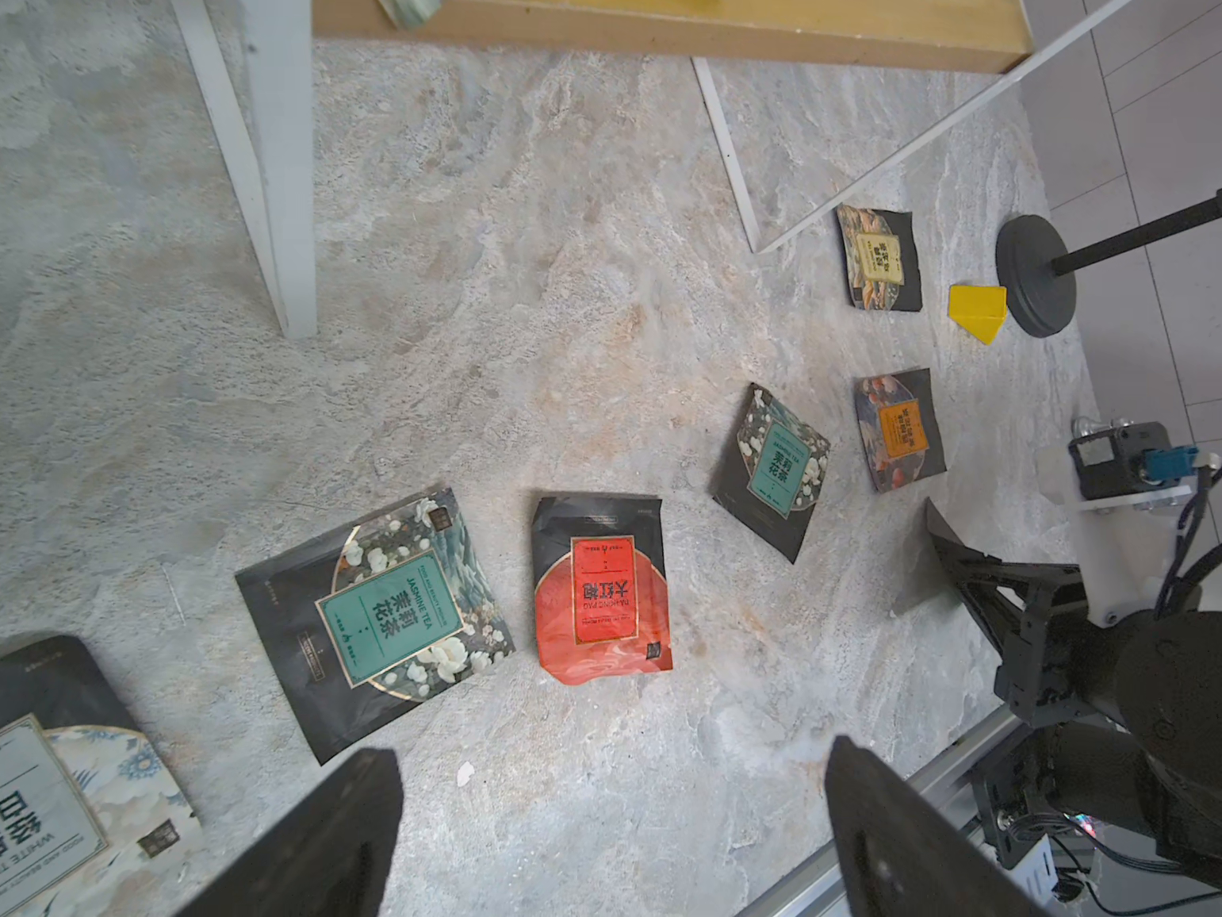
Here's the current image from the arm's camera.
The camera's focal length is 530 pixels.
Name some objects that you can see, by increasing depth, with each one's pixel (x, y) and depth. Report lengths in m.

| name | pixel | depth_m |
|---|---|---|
| red tea packet | [602, 605] | 0.270 |
| yellow paper piece | [982, 311] | 0.453 |

